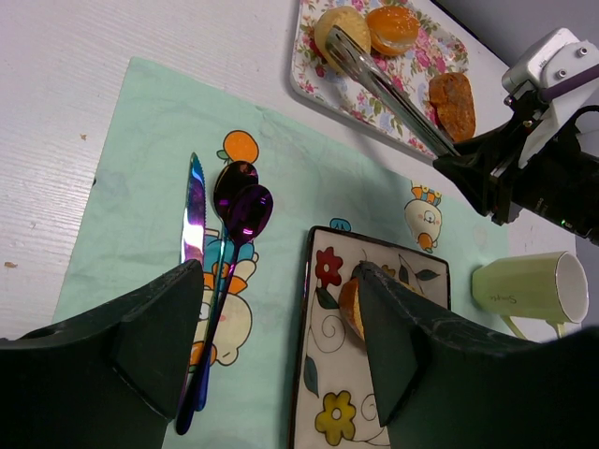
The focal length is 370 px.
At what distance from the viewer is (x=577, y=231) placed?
0.903ft

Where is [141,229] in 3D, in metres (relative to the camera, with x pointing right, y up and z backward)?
(-0.118, -0.001, -0.286)

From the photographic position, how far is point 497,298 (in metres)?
0.46

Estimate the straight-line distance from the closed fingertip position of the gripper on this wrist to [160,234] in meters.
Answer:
0.18

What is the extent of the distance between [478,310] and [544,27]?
480 millimetres

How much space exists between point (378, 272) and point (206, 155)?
0.24 metres

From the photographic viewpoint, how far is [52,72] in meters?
0.27

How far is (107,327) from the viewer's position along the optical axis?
7.9 centimetres

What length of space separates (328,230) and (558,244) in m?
0.54

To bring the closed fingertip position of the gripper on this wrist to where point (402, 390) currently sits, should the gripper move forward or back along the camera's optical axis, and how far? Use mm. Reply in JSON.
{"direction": "back", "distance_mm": 62}

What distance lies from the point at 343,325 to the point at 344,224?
4.10 inches

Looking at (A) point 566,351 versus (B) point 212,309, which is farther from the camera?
(B) point 212,309

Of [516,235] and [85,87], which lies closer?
[85,87]

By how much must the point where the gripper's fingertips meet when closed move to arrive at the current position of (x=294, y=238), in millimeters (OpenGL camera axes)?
(7, 7, -209)

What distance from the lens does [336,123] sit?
1.352 ft

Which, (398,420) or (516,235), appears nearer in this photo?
(398,420)

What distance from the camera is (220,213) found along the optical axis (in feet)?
1.05

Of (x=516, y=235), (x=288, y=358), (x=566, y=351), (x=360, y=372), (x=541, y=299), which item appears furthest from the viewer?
(x=516, y=235)

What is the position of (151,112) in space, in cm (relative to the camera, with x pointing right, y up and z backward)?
(-11.7, 9.6, -30.3)

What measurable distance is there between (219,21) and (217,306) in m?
0.27

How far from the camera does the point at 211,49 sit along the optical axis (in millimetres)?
342

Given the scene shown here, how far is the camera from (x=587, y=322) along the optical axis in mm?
688

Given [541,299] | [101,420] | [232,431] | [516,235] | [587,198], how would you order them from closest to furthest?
1. [101,420]
2. [587,198]
3. [232,431]
4. [541,299]
5. [516,235]

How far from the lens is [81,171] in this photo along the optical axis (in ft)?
0.89

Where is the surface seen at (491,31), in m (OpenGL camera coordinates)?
(0.341, 0.337, -0.621)

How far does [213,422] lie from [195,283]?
210 mm

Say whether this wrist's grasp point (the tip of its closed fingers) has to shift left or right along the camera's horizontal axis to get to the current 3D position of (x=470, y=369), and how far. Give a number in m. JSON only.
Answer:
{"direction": "right", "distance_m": 0.032}
